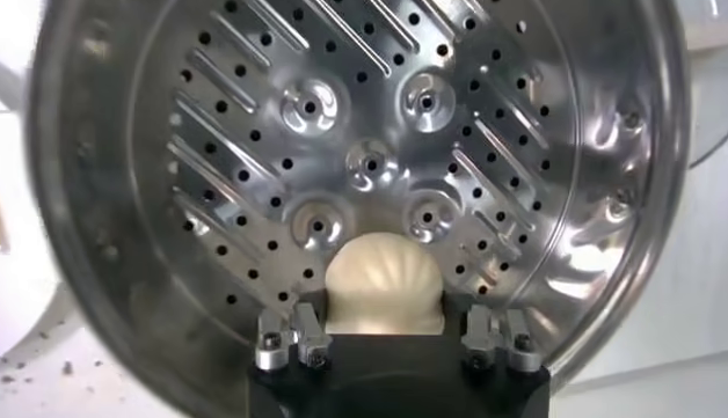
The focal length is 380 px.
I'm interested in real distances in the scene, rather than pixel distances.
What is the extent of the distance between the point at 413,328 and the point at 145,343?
139 millimetres

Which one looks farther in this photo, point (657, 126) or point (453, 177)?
point (453, 177)

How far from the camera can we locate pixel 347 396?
0.420ft

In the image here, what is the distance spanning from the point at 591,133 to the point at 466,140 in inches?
3.07

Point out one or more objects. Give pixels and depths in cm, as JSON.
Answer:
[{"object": "perforated tray", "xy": [375, 158], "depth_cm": 23.8}]

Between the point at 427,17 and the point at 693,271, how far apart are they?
492 millimetres

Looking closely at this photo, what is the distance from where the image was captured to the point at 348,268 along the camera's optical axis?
227 mm

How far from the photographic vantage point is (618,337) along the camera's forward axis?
0.479m

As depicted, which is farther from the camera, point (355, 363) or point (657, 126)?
point (657, 126)

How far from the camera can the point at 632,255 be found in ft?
0.664

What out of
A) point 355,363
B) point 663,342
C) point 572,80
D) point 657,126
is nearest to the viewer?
point 355,363

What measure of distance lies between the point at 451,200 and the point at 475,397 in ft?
0.463

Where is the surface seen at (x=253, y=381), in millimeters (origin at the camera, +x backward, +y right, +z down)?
(-135, -40, 62)

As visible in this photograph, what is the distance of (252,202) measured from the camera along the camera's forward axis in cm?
23.4

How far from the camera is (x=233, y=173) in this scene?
0.753 feet

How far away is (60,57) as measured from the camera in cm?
15.5

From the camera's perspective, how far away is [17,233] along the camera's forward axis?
345mm

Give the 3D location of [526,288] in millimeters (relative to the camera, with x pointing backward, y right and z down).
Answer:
(-260, 112, 55)
